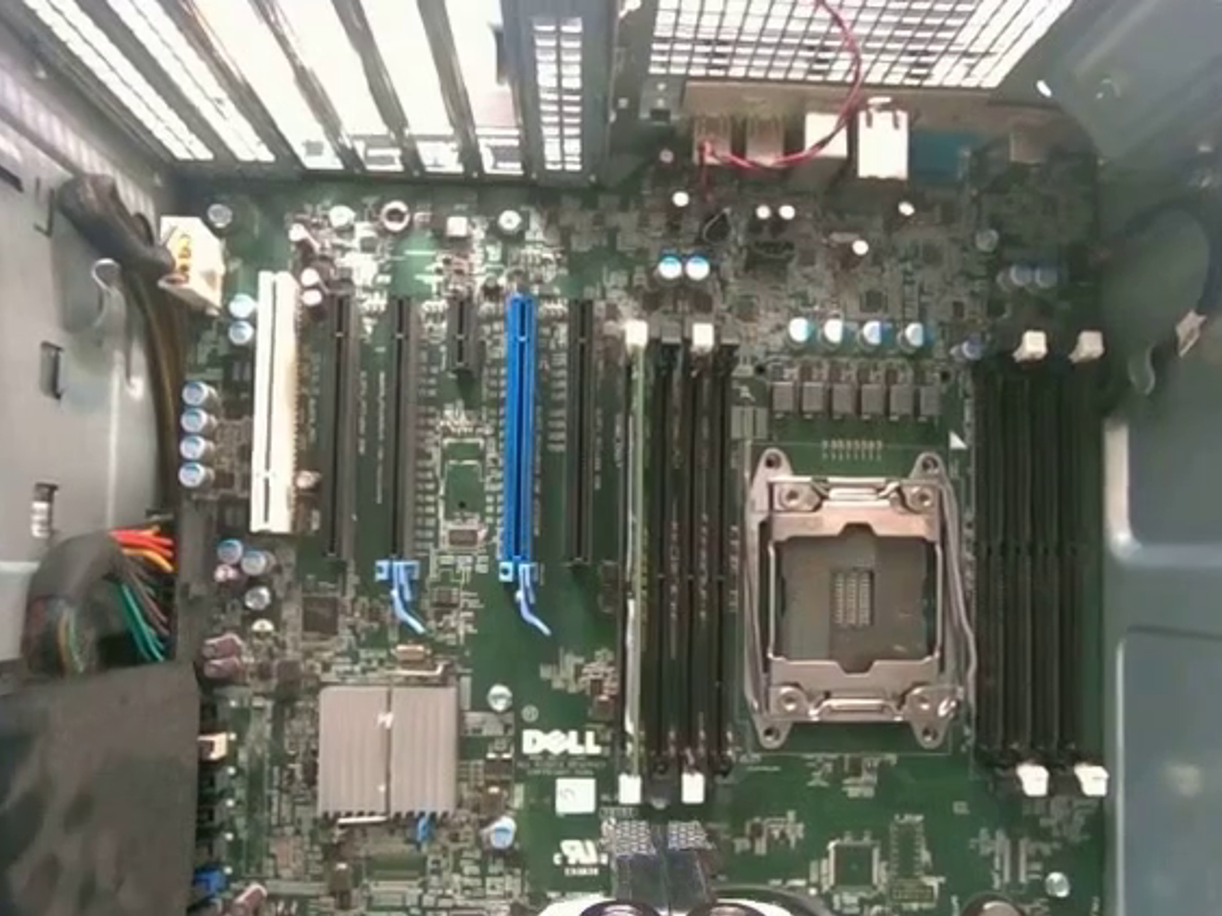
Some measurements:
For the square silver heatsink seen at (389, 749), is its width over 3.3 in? no
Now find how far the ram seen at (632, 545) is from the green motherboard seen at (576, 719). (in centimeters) 6.3 cm
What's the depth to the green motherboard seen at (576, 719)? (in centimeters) 29.4 cm
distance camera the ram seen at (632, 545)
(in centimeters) 28.6 cm
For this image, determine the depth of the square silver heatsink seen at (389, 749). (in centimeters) 28.2 cm
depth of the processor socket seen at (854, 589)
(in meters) 0.298 m
